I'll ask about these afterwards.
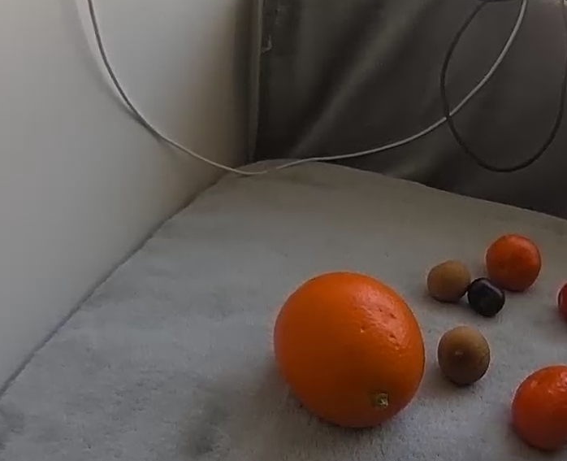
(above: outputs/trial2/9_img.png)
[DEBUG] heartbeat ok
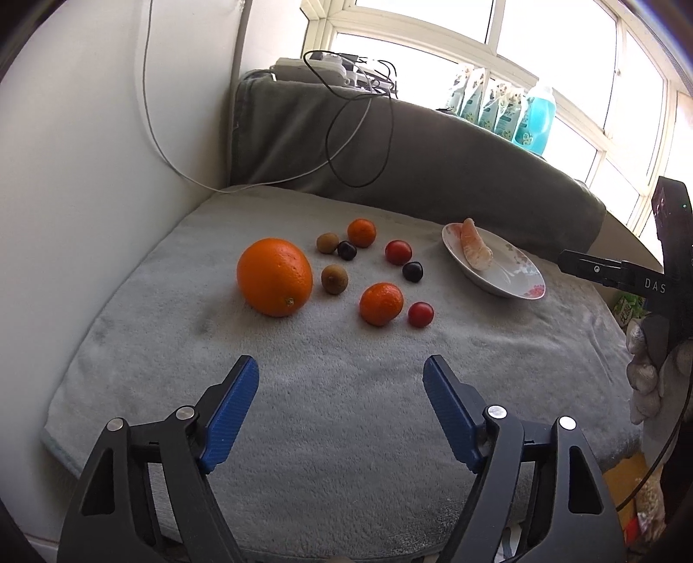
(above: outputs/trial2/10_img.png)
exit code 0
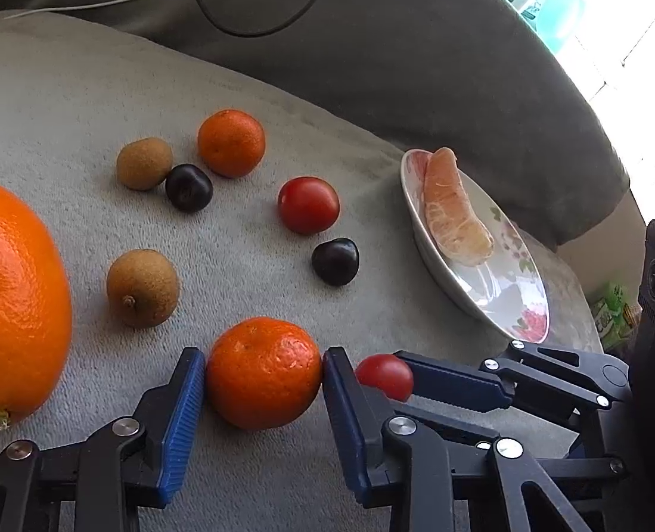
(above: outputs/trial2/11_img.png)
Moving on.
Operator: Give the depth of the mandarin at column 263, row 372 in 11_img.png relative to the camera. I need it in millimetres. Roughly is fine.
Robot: About 108 millimetres
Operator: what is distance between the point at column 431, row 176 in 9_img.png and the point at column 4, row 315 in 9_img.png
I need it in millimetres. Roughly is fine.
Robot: About 366 millimetres
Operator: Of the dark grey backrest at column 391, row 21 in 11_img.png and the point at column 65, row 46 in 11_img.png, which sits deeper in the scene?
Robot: The dark grey backrest at column 391, row 21 in 11_img.png
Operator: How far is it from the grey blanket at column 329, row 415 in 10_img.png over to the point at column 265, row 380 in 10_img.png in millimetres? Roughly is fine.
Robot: About 52 millimetres
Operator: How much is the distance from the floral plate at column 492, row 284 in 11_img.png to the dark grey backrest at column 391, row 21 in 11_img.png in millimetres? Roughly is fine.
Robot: About 238 millimetres
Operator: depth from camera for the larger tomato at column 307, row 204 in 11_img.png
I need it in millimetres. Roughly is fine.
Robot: About 183 millimetres
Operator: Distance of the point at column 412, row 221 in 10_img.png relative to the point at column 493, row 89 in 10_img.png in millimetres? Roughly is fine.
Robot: About 656 millimetres
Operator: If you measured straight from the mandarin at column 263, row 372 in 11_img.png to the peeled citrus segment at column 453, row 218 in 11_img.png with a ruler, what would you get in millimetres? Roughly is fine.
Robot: About 200 millimetres
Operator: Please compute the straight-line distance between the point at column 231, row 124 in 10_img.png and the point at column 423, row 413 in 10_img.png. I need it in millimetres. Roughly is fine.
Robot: About 476 millimetres
